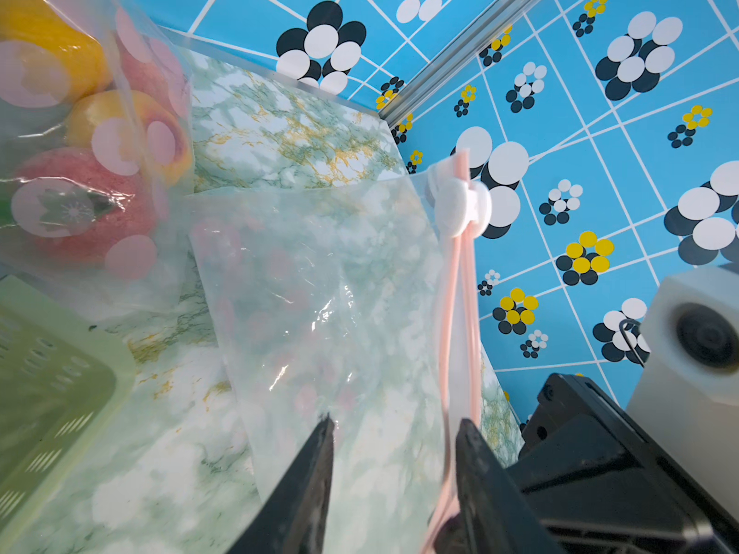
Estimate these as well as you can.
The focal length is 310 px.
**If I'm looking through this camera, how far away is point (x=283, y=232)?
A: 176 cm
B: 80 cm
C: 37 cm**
C

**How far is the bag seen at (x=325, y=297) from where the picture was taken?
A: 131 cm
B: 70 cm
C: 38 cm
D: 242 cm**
C

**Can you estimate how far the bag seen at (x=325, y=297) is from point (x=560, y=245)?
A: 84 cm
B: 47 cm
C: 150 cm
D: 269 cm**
B

